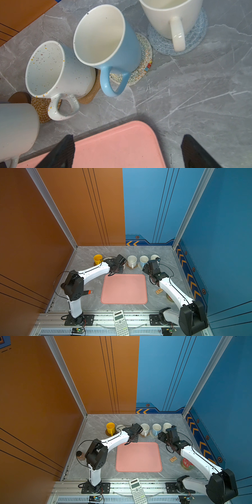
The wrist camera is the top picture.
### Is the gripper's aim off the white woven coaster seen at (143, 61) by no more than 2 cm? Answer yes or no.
no

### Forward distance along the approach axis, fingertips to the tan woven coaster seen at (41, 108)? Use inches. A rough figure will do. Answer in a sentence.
Ignoring sideways offset, the tan woven coaster seen at (41, 108) is ahead of the fingertips along the approach axis by 8 in.

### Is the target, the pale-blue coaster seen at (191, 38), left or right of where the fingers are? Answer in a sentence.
The lateral correction needed for the pale-blue coaster seen at (191, 38) is to the right.

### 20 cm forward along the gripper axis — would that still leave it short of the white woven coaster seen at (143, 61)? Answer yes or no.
no

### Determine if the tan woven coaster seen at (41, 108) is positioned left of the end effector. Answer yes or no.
yes

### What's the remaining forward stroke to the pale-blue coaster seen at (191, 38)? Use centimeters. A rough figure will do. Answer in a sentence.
Looking down the gripper's axis, the fingertips are behind the pale-blue coaster seen at (191, 38) by 17 cm.

